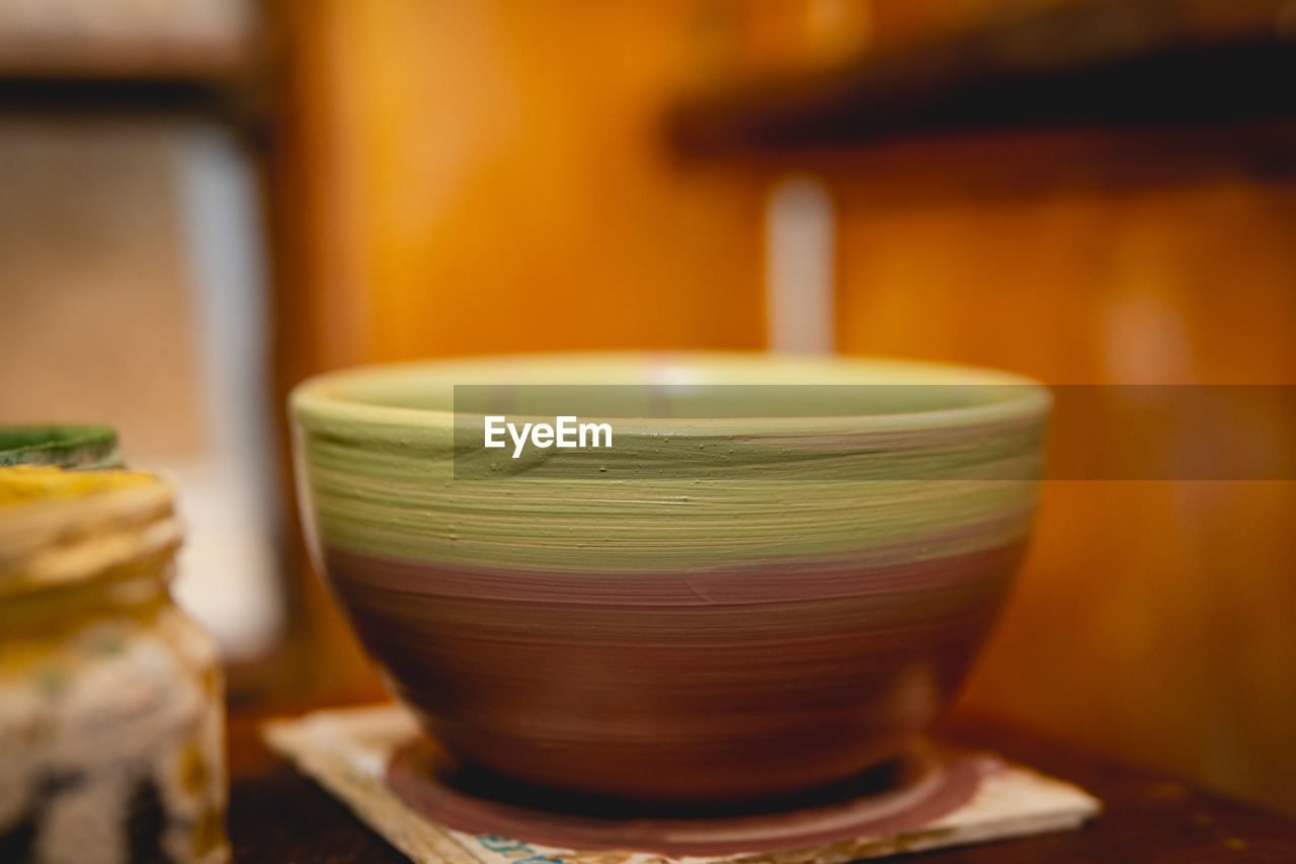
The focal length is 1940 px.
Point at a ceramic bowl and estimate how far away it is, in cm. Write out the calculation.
Position in the image: (675, 562)
Edge pixels: (323, 567), (1023, 546)
Apparent size = √((1023 − 323)² + (567 − 546)²) = 700 px
True size ≈ 11.9 cm
Depth = focal length × true size ÷ apparent size = 1940 × 11.9 ÷ 700 = 33.0 cm
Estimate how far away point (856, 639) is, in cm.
32.9
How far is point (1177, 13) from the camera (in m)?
0.461
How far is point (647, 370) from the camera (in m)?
0.437
